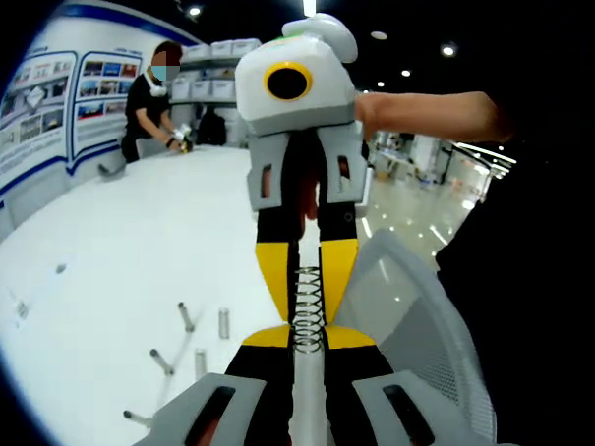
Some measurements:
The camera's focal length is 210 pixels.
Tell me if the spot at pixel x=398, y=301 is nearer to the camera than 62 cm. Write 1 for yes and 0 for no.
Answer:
1
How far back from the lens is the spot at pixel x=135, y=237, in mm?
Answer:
The range from the camera to the spot at pixel x=135, y=237 is 404 mm.
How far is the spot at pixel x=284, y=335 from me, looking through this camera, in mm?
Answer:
The distance between the lens and the spot at pixel x=284, y=335 is 91 mm.
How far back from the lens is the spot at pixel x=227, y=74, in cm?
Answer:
The spot at pixel x=227, y=74 has a depth from the camera of 281.7 cm.
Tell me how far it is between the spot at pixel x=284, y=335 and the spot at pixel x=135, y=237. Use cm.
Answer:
The spot at pixel x=284, y=335 and the spot at pixel x=135, y=237 are 50.6 cm apart.
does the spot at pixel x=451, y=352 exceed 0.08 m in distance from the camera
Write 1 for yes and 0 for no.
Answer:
1
